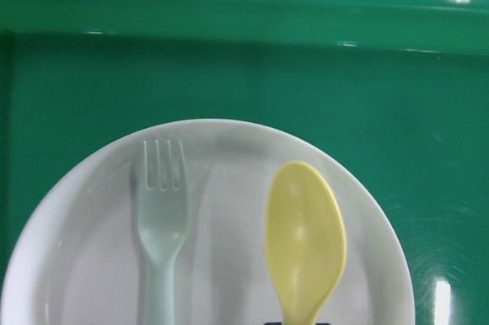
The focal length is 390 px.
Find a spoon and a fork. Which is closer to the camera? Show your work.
Spoon: pixel (306, 242), depth: about 15.3 cm
Fork: pixel (162, 210), depth: about 18.3 cm
Comparison: 15.3 < 18.3
Closer: spoon
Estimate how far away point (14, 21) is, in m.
0.174
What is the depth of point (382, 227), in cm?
17.9
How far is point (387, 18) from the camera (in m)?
0.171
